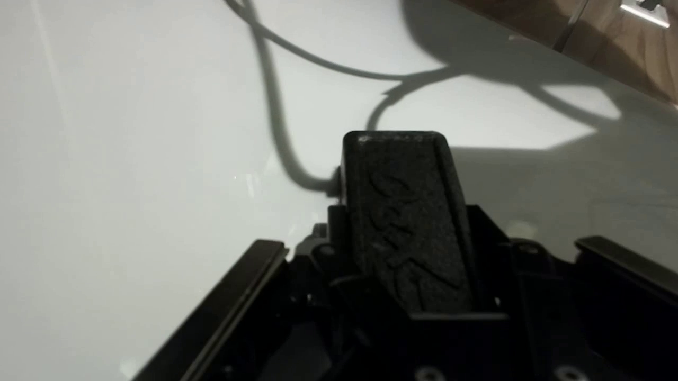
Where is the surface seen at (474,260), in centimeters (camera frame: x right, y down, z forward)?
(4.7, 2.4, 13.5)

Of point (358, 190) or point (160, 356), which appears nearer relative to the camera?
point (160, 356)

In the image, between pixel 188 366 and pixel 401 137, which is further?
pixel 401 137

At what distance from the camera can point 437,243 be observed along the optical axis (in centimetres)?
14.2

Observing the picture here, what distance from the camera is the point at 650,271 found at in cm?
11.3

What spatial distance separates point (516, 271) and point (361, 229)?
0.177 feet

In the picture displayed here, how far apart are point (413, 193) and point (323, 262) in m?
0.056

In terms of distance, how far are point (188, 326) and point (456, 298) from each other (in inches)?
3.29

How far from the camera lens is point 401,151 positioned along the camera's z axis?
16.9 centimetres

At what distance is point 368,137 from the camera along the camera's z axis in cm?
17.3

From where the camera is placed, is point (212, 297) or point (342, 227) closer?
point (212, 297)

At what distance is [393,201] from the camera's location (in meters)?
0.153

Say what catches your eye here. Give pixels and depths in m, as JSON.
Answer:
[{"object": "black block", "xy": [402, 191], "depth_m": 0.156}]

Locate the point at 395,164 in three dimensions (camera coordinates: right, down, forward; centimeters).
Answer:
(2.4, -1.1, 16.4)

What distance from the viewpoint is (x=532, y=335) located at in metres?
0.082

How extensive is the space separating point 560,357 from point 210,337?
72 mm

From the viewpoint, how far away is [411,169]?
0.163 metres

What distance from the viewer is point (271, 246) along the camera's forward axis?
0.399 ft
